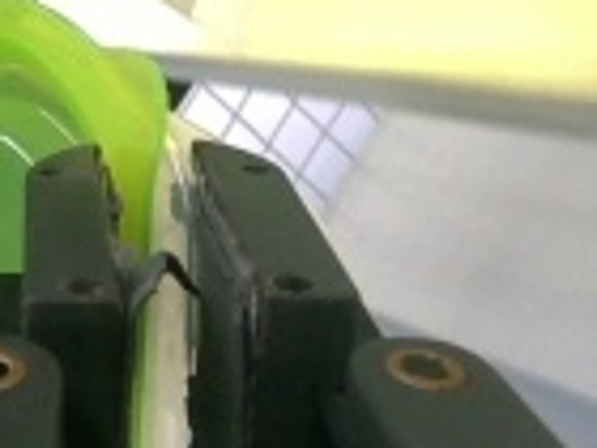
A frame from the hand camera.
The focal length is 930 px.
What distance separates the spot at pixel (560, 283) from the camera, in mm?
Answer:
382 mm or so.
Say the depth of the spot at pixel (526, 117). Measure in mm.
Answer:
It's about 184 mm away.
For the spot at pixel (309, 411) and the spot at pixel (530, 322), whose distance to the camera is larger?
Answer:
The spot at pixel (530, 322), it's more distant.
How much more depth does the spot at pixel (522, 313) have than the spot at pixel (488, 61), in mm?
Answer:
The spot at pixel (522, 313) sits 200 mm further back.
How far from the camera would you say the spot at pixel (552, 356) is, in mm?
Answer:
I'd say 369 mm.
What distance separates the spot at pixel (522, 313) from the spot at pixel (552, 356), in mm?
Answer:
About 22 mm apart.
